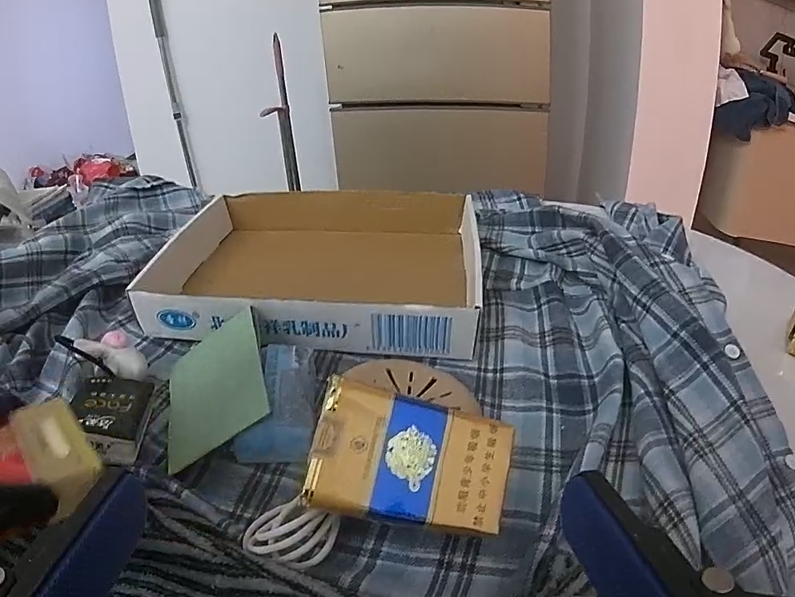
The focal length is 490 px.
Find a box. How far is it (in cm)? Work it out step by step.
Position in the image: (399, 458)
Edge pixels: (398, 520), (421, 401)
Size in the image = sqrt((421 - 398)^2 + (520 - 401)^2) = 121 px
Actual size ≈ 5.1 cm
Distance = focal length * actual size / size in the image = 490 * 5.1 / 121 = 20.7 cm
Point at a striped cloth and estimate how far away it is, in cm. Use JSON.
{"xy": [603, 339], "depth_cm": 29.6}
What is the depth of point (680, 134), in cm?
100.9
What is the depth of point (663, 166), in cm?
107.8
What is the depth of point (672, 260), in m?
0.33
